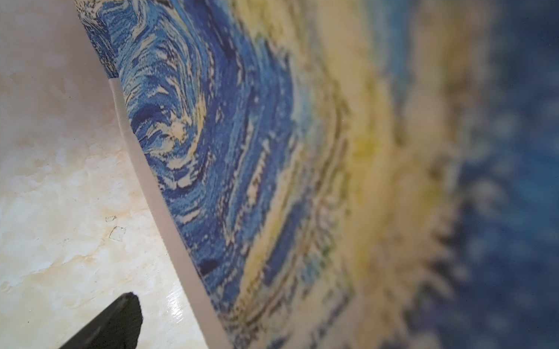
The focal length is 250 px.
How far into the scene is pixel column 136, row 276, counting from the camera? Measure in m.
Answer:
Somewhere near 0.231 m.
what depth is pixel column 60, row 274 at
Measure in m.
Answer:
Somewhere near 0.205 m.
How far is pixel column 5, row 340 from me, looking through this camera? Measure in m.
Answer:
That's 0.192 m.
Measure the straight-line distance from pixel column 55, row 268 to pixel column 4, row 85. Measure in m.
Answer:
Roughly 0.152 m in a straight line.
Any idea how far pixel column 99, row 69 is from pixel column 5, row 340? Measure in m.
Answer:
About 0.234 m apart.
